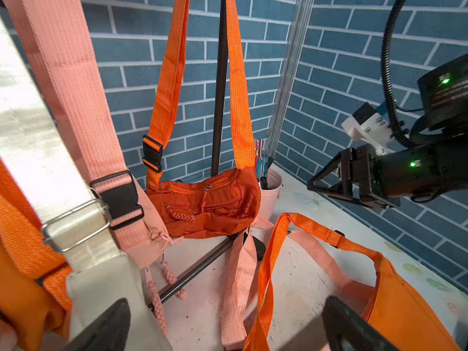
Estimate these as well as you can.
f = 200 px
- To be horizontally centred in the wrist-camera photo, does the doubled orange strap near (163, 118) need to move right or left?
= right
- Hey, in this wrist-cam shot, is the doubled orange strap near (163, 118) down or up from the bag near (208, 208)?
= up
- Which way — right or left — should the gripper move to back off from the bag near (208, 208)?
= right
